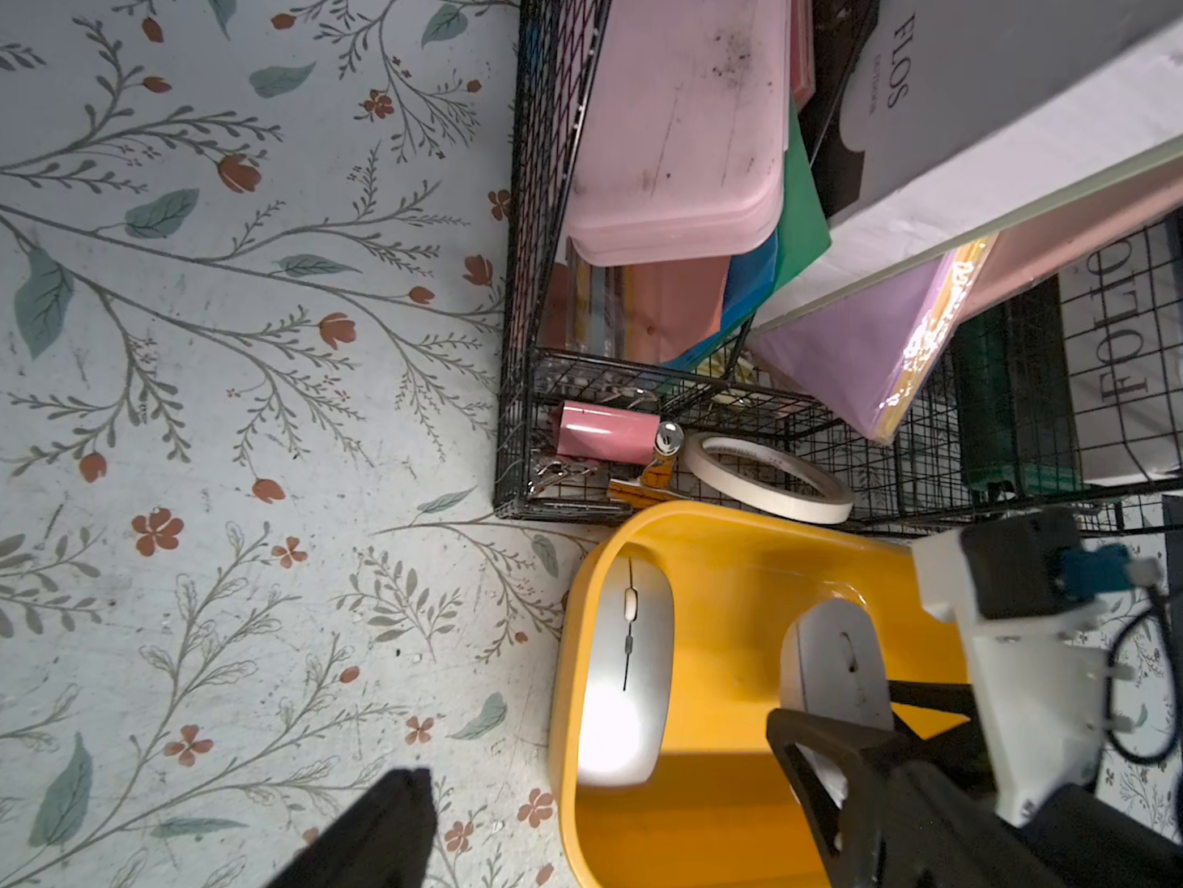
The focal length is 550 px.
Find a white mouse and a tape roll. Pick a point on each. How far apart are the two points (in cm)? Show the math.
White mouse: pixel (633, 625), depth ≈ 26.8 cm
Tape roll: pixel (827, 508), depth ≈ 26.1 cm
Difference across the image ≈ 10.8 cm
Depth difference = 26.8 − 26.1 = 0.7 cm
Distance = √(difference across the image² + depth difference²) = √(10.8² + 0.7²) = 10.8 cm
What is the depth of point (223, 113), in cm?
24.5
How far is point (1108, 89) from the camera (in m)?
0.127
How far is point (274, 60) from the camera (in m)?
0.257
